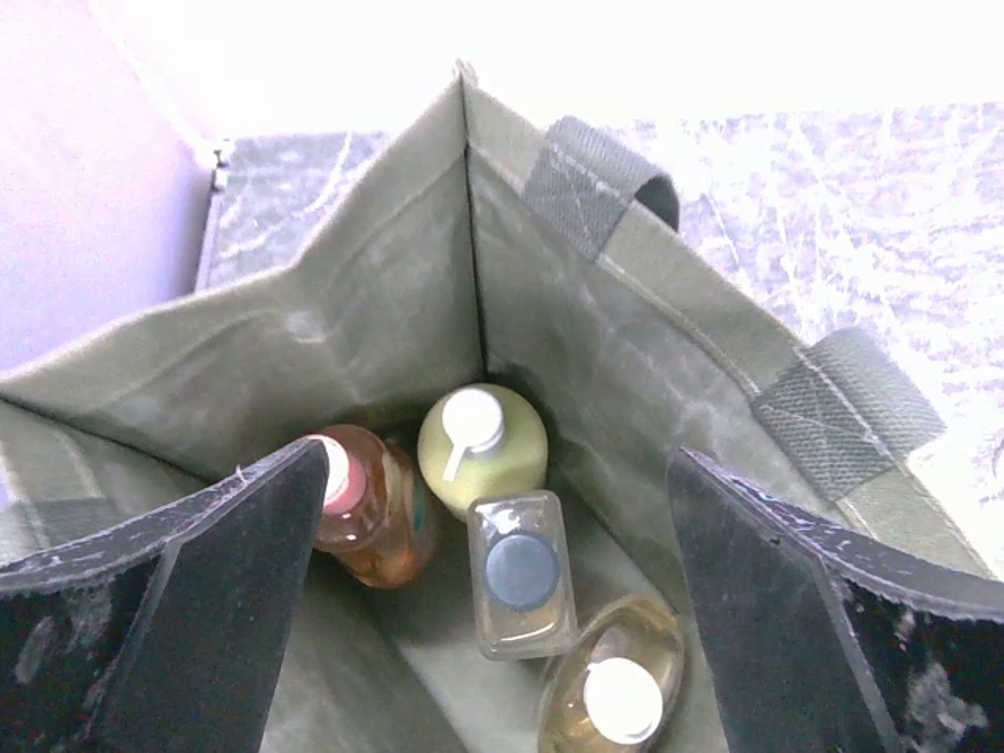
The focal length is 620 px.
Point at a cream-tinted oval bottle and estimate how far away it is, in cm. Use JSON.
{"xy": [620, 683], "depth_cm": 25.3}
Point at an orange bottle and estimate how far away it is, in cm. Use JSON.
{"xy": [369, 509], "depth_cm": 29.2}
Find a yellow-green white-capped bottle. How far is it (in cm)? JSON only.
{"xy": [479, 447], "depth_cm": 30.8}
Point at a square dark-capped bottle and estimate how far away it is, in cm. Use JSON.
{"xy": [518, 573], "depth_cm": 27.2}
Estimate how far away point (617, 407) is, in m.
0.282
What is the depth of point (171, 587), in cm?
8.4
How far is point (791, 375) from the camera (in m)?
0.190
